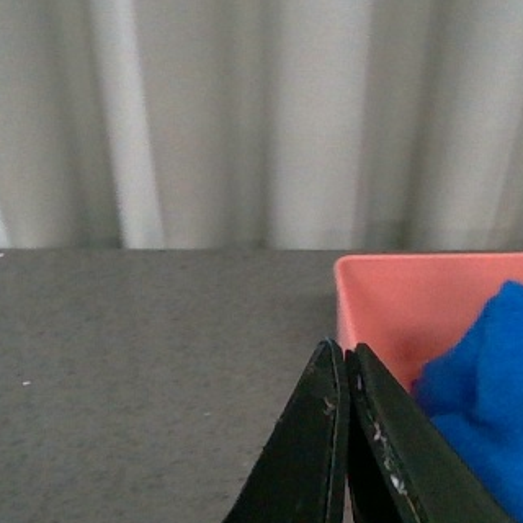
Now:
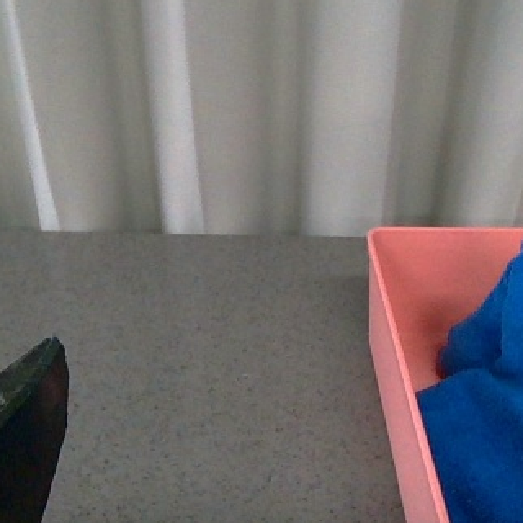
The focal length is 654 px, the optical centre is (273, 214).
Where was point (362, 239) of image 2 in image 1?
[330, 259]
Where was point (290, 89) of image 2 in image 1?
[253, 95]
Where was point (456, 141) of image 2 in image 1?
[430, 148]
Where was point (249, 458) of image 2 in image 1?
[210, 514]
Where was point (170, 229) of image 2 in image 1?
[129, 244]
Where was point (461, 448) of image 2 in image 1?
hidden
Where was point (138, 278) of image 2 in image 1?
[93, 302]
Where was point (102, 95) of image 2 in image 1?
[49, 104]
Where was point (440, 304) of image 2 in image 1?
[413, 332]
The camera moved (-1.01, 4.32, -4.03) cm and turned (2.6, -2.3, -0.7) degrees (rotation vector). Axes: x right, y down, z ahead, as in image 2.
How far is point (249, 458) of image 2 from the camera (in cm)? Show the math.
Same point in image 1: (210, 514)
Lens distortion: small
With the camera's turn undone = (210, 514) rotated by (-2.6, 2.3, 0.7) degrees = (231, 549)
Shift in y = 549 - 458 = 91 px
Pixels from centre = 549 - 214 = 335 px
Depth = (focal length · move down - pixels from centre · move ahead) / shift = (654 · 4.32 - 335 · (-4.03)) / 91 = (2825.28 - (-1350.05)) / 91 = 4175.33 / 91 = 45.9 cm
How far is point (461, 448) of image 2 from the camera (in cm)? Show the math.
Same point in image 1: hidden, so can't triangulate
Estimated depth ≈ 41.1 cm
